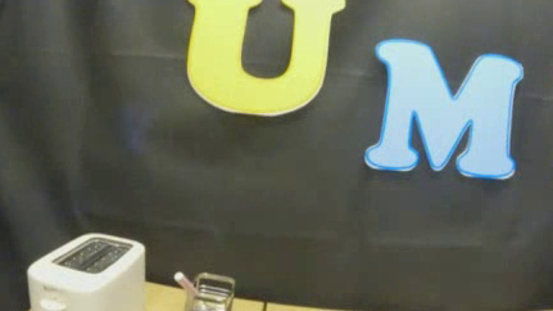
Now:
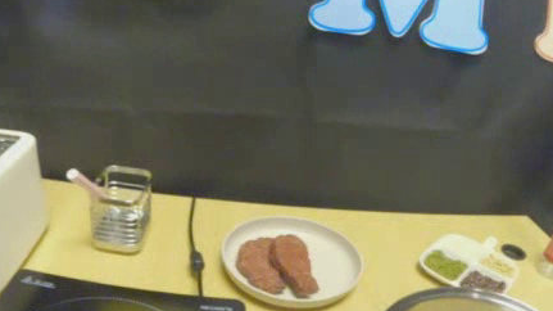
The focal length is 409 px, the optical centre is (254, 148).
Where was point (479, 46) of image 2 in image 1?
[507, 172]
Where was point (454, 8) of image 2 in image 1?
[486, 140]
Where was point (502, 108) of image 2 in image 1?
[528, 220]
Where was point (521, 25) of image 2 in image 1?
[545, 146]
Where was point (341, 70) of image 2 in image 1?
[391, 200]
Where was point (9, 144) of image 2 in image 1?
[124, 249]
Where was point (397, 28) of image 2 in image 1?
[437, 164]
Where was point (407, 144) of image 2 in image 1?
[446, 257]
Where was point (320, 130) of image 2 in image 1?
[373, 248]
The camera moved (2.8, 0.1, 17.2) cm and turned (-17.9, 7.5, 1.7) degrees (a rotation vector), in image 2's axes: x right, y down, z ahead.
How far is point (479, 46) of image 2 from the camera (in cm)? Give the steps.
In image 1: (507, 172)
Lens distortion: too large to triangulate
Depth by eye ≈ 72.4 cm
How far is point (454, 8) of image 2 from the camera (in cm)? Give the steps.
In image 1: (486, 140)
Lens distortion: too large to triangulate
Depth by eye ≈ 69.1 cm
